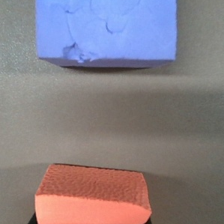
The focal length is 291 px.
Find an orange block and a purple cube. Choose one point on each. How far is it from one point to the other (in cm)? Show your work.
Orange block: at (91, 201), depth: about 13.6 cm
Purple cube: at (106, 2), depth: about 12.5 cm
Difference across the image: about 8.9 cm
Depth difference = 13.6 - 12.5 = 1.1 cm
Total distance = sqrt(difference across the image^2 + depth difference^2) = sqrt(8.9^2 + 1.1^2) = 9.0 cm
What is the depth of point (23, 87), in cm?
18.5
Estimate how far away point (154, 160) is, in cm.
19.3
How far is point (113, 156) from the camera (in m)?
0.192
